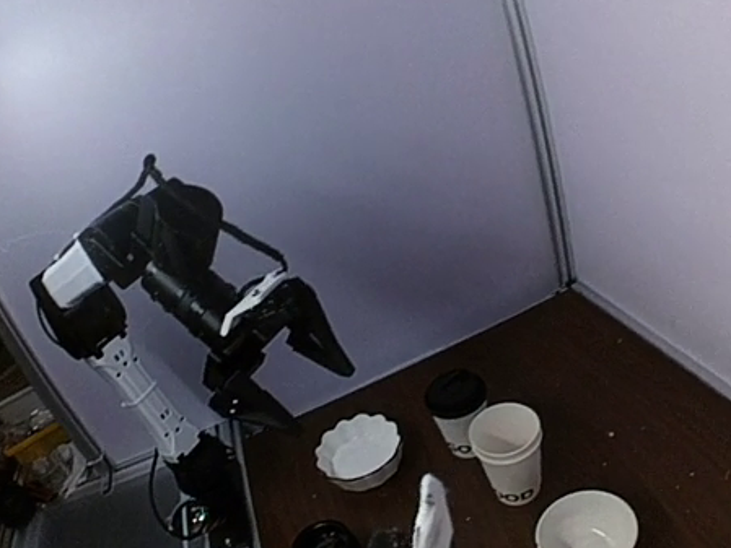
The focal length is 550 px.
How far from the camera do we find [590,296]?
101.2cm

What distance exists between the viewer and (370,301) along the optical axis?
1.007 meters

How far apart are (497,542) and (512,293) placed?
0.565 meters

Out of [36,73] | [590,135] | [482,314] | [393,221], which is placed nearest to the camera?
[36,73]

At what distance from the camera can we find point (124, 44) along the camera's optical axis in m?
0.723

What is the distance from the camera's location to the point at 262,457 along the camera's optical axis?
91.3 cm

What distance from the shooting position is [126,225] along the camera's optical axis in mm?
484

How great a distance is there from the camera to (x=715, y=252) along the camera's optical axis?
2.143ft

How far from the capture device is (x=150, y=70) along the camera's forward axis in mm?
750

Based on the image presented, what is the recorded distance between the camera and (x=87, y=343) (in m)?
0.653

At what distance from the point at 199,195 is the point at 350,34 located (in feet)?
1.618

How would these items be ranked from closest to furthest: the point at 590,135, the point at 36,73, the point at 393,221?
the point at 36,73 → the point at 590,135 → the point at 393,221

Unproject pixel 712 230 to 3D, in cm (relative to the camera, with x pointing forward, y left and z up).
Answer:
(64.5, -46.9, 5.8)

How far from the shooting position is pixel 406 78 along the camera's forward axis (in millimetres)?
869

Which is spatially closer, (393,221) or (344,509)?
(344,509)

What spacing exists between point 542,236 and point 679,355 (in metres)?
0.374

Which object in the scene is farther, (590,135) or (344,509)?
(590,135)

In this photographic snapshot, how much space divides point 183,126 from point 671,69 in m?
0.700

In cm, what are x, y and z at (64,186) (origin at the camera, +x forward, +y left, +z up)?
(77.3, 47.4, 13.3)

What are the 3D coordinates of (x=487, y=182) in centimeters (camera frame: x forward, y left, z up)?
(98.5, -22.2, 16.7)

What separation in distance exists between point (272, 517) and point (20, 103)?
739mm

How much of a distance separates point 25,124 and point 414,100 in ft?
2.070

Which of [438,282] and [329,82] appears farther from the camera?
[438,282]
